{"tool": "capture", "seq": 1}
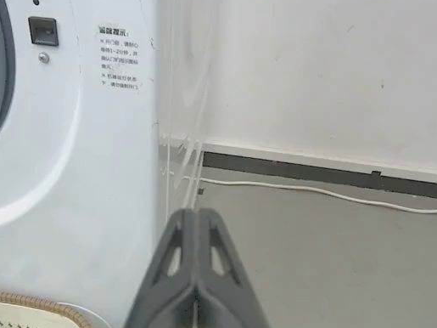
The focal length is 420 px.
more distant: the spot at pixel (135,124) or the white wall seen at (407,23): the white wall seen at (407,23)
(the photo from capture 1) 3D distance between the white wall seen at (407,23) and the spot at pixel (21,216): 73 cm
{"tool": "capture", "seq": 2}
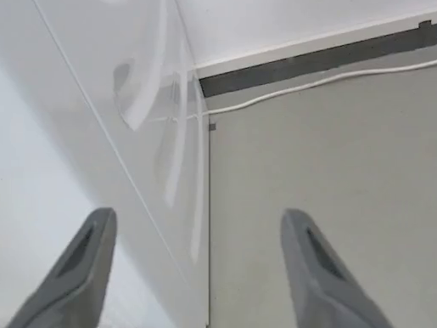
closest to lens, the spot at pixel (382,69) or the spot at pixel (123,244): the spot at pixel (123,244)
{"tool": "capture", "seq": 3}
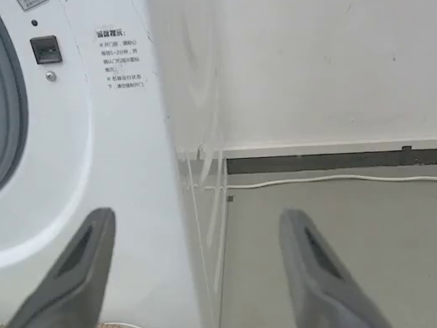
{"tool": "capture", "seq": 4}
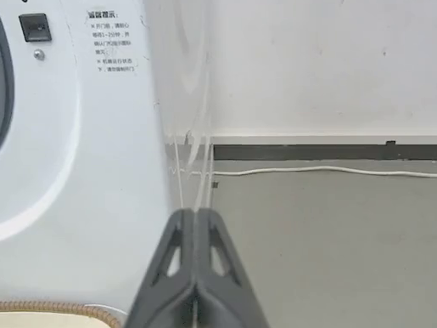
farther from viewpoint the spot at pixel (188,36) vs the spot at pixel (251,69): the spot at pixel (251,69)
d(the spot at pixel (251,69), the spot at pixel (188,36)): 36 cm
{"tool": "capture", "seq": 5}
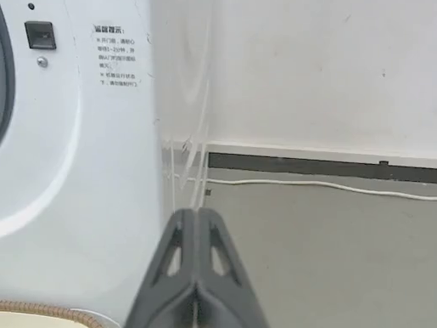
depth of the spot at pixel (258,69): 86 cm
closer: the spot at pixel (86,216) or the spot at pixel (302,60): the spot at pixel (86,216)
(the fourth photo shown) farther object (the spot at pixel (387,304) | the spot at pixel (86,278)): the spot at pixel (387,304)
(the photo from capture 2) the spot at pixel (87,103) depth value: 26 cm
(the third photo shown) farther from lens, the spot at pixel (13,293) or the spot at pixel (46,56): the spot at pixel (13,293)
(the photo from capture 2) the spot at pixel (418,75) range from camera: 72 cm
